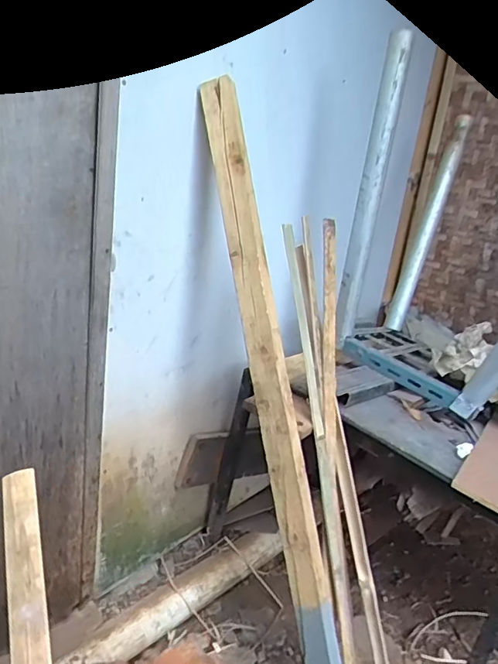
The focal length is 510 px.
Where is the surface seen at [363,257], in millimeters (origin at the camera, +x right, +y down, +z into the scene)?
(263, -171, 1155)

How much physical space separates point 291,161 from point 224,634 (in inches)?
43.22

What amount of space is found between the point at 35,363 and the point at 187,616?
27.11 inches

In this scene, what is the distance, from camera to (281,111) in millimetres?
1168

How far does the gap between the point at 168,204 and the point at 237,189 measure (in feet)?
0.449

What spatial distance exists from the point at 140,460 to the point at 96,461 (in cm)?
12.0

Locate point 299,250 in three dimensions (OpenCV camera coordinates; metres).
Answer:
(0.099, -0.160, 0.990)

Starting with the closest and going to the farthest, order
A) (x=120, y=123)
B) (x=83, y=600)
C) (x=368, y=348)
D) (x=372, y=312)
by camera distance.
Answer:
1. (x=120, y=123)
2. (x=83, y=600)
3. (x=368, y=348)
4. (x=372, y=312)

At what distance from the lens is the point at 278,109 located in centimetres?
116.9

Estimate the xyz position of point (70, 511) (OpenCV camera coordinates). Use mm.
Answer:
(-336, 339, 953)

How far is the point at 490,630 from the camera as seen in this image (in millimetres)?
886

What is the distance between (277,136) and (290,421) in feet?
2.228

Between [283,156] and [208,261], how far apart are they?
1.116ft

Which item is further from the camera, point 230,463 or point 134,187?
point 230,463

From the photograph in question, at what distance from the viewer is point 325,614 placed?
89.4 centimetres

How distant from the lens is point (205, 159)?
963 mm

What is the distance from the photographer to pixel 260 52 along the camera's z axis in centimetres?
112.5

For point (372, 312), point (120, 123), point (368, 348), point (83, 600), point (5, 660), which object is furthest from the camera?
point (372, 312)

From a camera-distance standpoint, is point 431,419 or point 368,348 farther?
point 368,348

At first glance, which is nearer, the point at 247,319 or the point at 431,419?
the point at 247,319

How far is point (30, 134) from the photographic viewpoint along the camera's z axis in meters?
0.723

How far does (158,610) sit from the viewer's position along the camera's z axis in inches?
42.83

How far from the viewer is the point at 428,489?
956 mm
